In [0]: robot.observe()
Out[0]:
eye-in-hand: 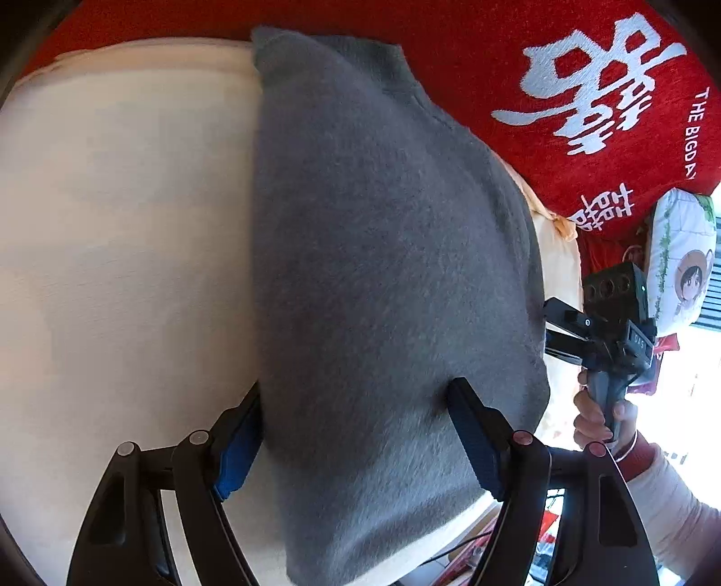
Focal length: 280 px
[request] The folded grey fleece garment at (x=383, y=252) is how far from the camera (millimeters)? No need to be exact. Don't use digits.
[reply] one hundred nine millimetres
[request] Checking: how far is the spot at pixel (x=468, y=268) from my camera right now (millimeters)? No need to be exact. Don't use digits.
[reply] one hundred thirty millimetres
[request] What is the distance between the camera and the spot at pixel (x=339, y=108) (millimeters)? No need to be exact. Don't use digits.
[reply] ninety-eight millimetres
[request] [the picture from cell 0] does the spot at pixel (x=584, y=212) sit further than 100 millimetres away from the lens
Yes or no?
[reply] yes
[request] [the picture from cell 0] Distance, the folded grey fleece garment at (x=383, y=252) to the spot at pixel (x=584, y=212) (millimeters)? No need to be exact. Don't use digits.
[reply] four hundred fifty-seven millimetres
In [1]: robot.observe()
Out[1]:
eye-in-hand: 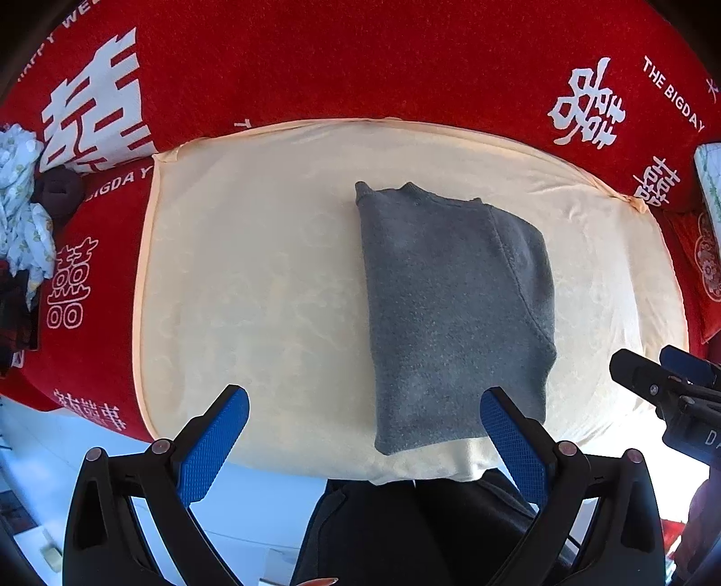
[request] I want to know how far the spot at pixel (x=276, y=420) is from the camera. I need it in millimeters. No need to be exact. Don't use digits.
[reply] three hundred millimetres
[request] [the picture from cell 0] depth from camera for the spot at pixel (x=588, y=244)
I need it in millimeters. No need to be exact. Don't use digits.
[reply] five hundred millimetres
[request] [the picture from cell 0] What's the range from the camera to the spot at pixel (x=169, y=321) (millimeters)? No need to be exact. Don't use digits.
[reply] ninety millimetres
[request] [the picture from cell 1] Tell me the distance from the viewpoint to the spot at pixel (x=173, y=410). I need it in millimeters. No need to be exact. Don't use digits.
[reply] three hundred two millimetres
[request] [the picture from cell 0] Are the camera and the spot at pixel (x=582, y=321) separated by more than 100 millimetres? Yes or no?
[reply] yes
